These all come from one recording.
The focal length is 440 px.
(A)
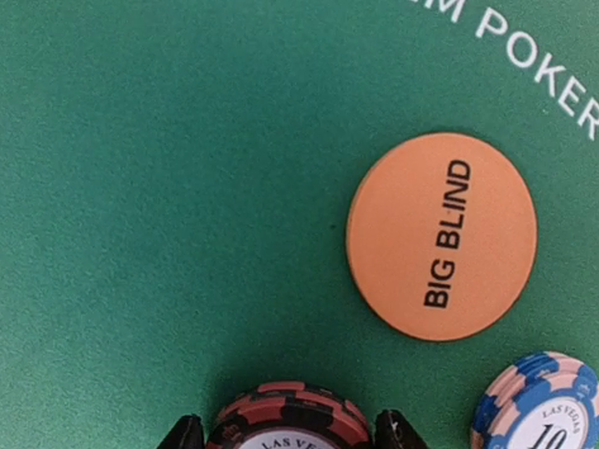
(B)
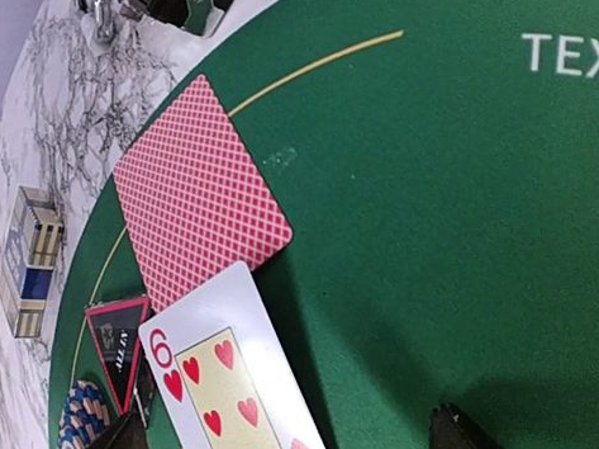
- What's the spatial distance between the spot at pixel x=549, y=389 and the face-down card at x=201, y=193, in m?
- 0.126 meters
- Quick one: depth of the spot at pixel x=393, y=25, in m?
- 0.118 meters
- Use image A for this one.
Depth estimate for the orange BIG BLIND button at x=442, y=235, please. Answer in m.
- 0.099 meters
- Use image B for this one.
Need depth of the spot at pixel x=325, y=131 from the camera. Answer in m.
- 0.130 meters
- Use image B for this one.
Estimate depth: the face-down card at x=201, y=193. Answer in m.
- 0.155 meters
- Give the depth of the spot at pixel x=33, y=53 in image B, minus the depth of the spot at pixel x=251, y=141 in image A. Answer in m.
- 0.290 meters
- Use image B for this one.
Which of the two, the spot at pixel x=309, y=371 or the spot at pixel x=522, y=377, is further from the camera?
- the spot at pixel x=309, y=371
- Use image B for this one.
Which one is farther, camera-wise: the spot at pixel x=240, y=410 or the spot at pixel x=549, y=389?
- the spot at pixel x=240, y=410
